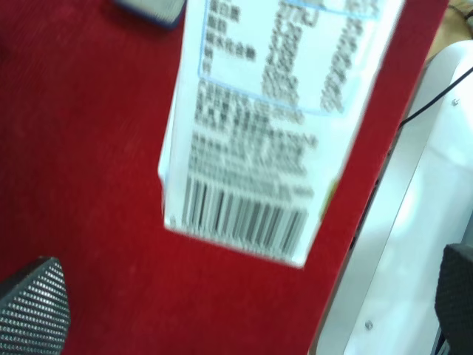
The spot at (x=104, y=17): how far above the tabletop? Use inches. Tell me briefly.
Its height is 0.0 in.
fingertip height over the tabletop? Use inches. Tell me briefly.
The tips are 9.3 in up.
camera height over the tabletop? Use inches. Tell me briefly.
It's 14.1 in up.
